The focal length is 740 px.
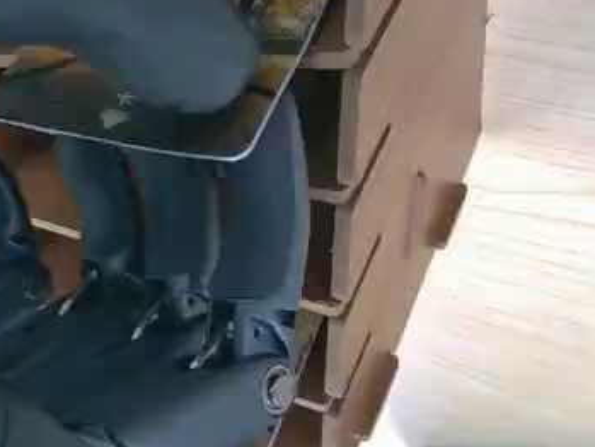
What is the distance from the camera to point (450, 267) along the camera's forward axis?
0.303 m

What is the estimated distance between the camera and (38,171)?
18.7cm

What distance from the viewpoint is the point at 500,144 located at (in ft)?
0.775

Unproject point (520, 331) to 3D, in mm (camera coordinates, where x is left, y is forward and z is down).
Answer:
(-93, 318, 46)

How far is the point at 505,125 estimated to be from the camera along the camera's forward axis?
0.229 meters

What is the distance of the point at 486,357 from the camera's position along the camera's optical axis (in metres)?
0.348

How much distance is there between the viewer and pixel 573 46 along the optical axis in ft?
0.644

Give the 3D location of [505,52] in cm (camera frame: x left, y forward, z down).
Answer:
(-5.6, 20.7, -4.7)

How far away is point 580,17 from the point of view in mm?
189

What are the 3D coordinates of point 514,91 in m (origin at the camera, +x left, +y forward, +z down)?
(-0.061, 0.217, -0.038)

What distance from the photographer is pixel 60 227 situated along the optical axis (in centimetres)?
17.6

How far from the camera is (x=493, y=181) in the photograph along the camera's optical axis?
0.251 metres
